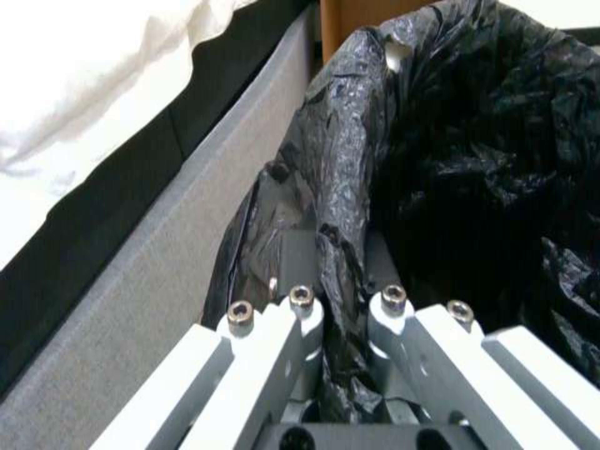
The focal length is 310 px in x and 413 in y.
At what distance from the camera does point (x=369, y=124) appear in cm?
Estimated at 12.5 cm.
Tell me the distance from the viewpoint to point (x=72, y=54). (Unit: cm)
Depth: 25.1 cm.
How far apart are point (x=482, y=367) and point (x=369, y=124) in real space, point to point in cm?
Straight line: 8.0 cm.
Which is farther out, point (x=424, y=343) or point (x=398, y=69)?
Point (x=398, y=69), it's more distant.
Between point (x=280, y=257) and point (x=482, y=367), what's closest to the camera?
Point (x=482, y=367) sits closer.
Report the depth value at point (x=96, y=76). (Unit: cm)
I'd estimate 27.8 cm.
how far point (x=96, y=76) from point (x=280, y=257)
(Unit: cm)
About 26.9 cm apart.
